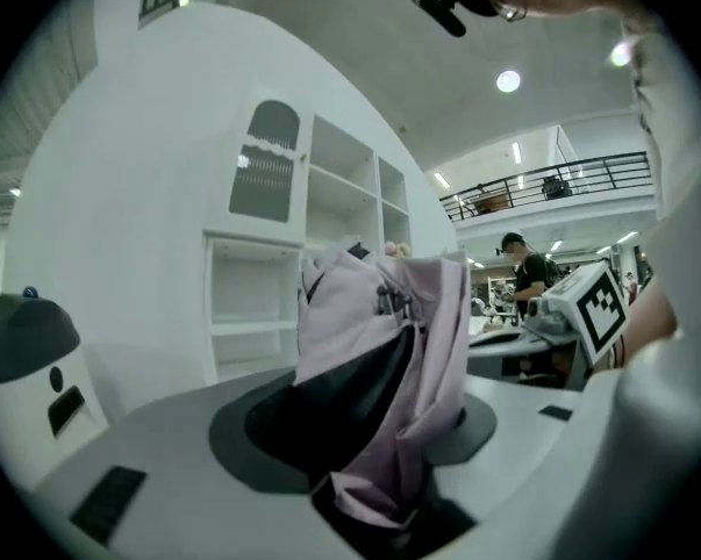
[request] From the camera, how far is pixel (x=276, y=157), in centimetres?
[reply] ~48.5 cm
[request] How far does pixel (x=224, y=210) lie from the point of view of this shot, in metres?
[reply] ~0.390 m
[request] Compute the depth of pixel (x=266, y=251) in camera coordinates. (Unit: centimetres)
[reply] ~52.8 cm
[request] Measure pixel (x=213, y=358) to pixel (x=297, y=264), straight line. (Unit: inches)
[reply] ~14.4 in
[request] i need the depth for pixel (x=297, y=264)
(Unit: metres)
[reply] ~0.551 m
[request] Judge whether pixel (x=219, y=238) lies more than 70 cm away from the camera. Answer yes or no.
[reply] No
